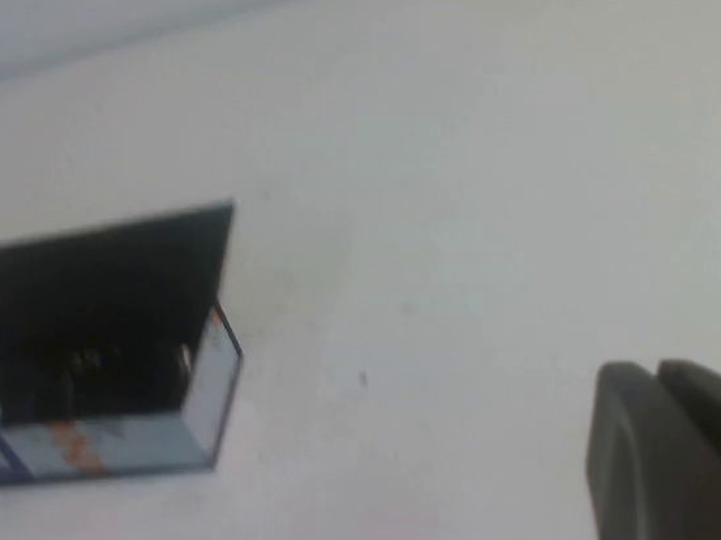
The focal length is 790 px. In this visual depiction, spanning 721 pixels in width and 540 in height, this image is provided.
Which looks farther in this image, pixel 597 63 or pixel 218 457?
pixel 597 63

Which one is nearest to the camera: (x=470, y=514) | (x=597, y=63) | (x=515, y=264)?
(x=470, y=514)

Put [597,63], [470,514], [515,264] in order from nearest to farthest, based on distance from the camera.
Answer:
[470,514] < [515,264] < [597,63]

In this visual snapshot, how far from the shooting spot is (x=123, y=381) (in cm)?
36.6

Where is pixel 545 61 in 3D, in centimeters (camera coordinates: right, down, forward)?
(13.0, -14.6, 56.0)

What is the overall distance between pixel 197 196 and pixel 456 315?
0.236 m

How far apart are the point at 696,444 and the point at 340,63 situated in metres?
0.590

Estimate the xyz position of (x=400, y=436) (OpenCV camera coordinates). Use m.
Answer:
(0.018, 0.074, 0.350)

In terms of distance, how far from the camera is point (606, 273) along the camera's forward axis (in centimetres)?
38.8

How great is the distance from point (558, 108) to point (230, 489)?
1.034 feet

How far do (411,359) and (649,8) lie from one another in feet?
1.151

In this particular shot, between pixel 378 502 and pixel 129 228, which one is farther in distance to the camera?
pixel 129 228

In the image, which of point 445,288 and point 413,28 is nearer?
point 445,288

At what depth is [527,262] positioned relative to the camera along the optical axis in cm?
41.0

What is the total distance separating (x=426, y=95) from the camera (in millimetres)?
572

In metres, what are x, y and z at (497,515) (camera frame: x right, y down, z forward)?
(0.053, 0.095, 0.307)

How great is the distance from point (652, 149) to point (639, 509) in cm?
40.0

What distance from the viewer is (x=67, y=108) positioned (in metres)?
0.726

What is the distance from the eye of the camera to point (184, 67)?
72.6 centimetres

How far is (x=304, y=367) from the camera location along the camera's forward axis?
1.315ft

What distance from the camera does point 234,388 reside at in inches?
15.86

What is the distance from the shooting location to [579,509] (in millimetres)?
299

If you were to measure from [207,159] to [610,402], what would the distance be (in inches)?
19.99
